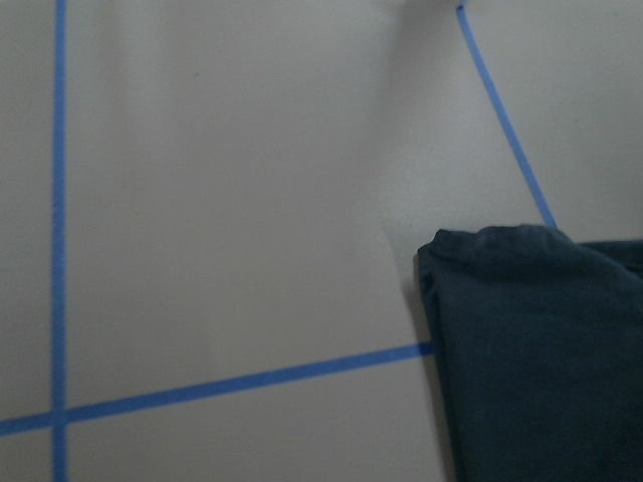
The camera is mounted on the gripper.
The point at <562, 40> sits 48.8 centimeters from the camera.
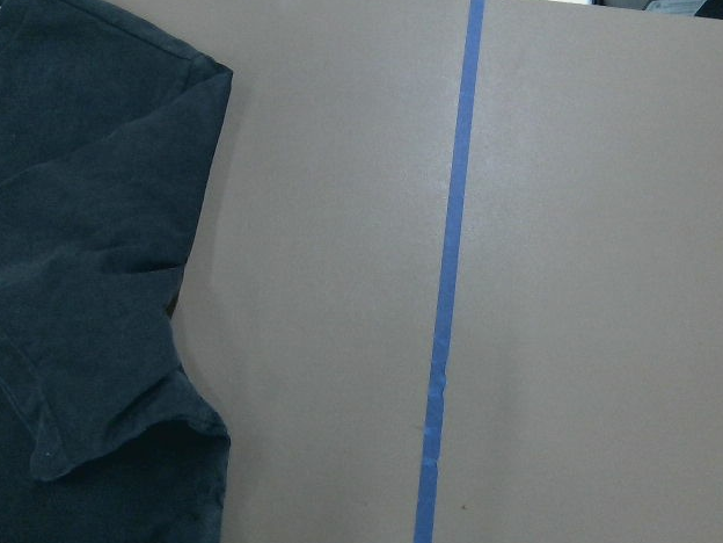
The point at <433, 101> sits 36.4 centimeters from the camera.
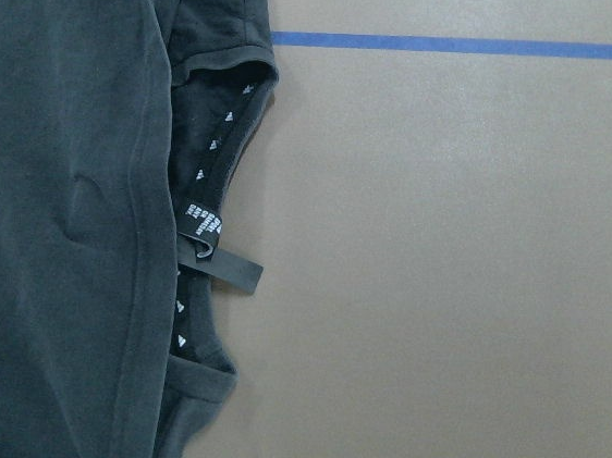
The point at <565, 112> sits 29.3 centimeters from the camera.
